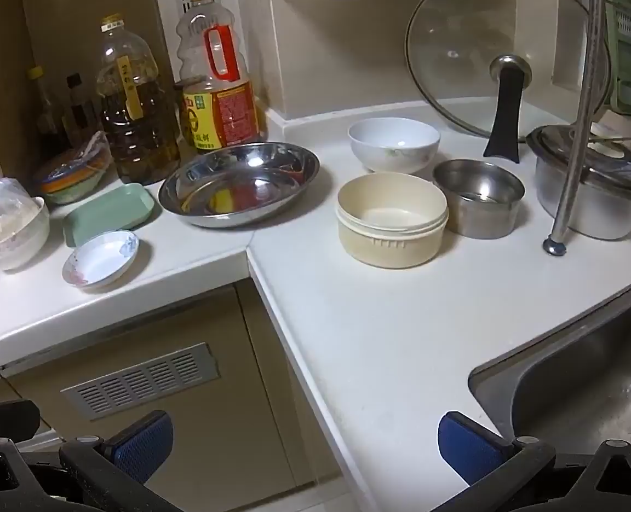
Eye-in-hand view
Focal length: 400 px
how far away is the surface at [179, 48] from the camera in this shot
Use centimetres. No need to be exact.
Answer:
Around 59cm.
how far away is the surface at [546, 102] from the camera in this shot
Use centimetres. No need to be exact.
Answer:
Around 65cm.
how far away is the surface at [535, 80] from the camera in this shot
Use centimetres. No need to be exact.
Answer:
Around 66cm.
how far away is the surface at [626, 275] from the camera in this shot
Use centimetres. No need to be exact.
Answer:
Around 39cm.
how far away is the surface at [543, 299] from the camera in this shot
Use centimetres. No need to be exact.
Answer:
Around 37cm.
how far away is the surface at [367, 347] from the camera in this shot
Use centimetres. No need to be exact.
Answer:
Around 33cm.
